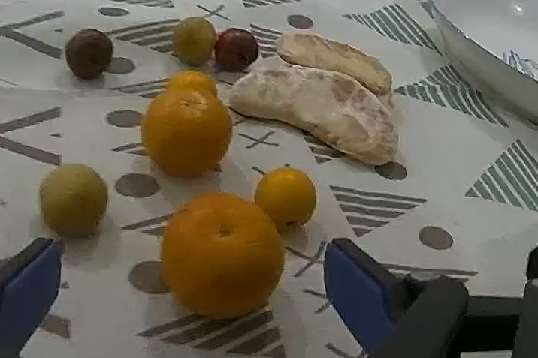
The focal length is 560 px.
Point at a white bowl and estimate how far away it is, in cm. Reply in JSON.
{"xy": [511, 39], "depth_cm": 41.8}
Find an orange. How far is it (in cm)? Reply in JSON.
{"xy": [223, 249], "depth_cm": 17.1}
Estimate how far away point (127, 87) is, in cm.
29.2
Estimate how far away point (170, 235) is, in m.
0.182
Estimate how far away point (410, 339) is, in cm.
7.6
